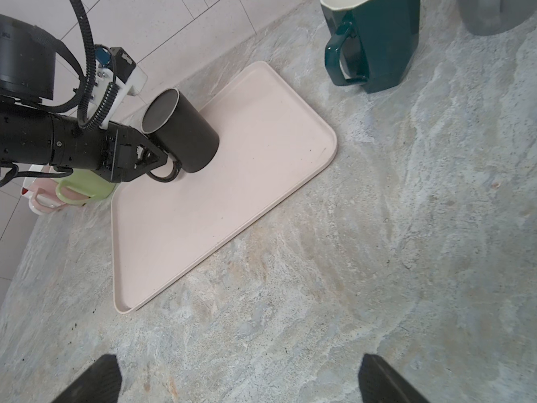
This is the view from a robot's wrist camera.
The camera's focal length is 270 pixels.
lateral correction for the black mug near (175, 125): left
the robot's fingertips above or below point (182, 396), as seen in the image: above
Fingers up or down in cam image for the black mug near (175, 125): up
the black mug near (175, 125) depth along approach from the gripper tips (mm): 338
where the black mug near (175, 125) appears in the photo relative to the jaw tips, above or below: above
